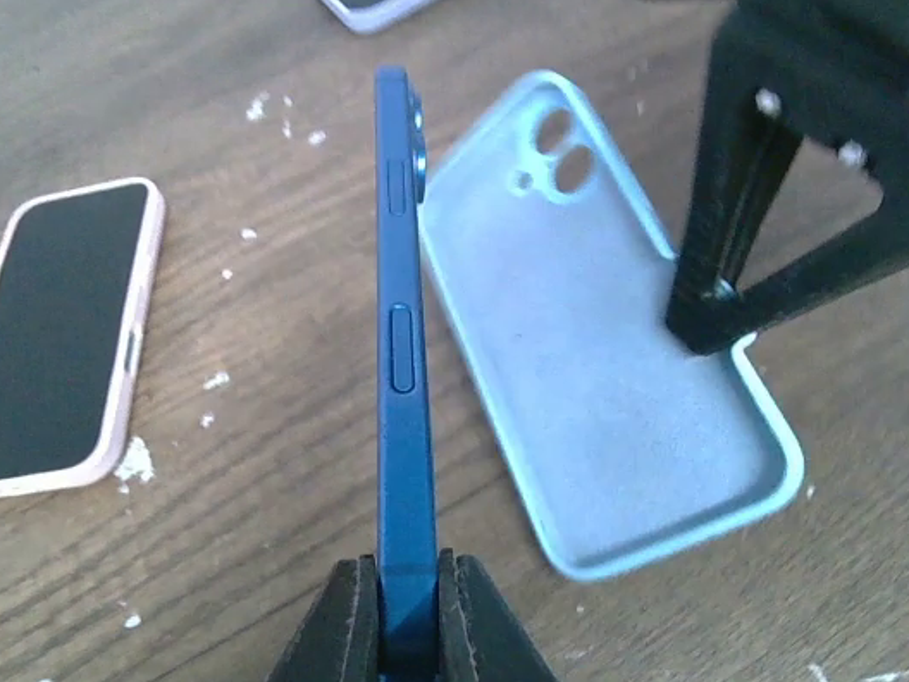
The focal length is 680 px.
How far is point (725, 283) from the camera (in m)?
0.176
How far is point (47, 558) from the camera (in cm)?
23.7
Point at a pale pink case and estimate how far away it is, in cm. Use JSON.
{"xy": [109, 452], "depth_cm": 24.3}
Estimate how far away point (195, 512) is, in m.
0.236
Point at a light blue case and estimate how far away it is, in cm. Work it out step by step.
Pixel: (644, 450)
Endpoints: (504, 93), (689, 544)
Size in the image = √((689 - 504)² + (544 - 93)²) = 487 px
Actual size ≈ 14.9 cm
Distance from the camera = focal length × actual size / size in the image = 680 × 14.9 / 487 = 20.8 cm
